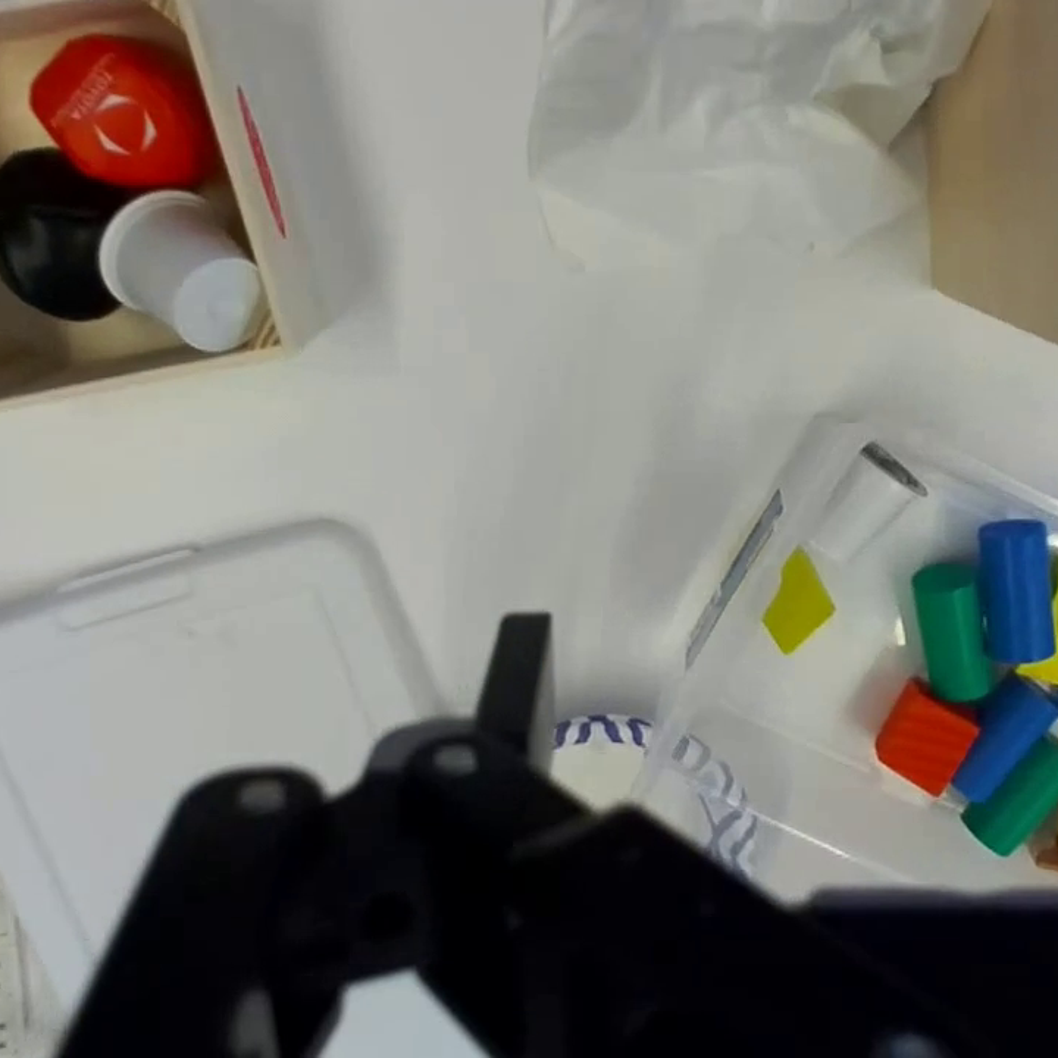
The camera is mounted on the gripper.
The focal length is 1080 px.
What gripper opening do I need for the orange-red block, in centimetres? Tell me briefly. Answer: Width-wise, the orange-red block comes in at 4.1 cm.
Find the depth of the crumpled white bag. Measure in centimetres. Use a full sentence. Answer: From where the picture was taken, the crumpled white bag is about 38.8 cm away.
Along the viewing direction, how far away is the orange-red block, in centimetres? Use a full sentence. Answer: The orange-red block lies at roughly 51.2 cm from the camera.
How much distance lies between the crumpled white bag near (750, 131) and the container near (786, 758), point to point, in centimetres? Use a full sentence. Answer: The vector from the crumpled white bag to the container has a length of 30.2 cm.
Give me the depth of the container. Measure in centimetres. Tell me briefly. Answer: The container sits 54.1 cm from the camera.
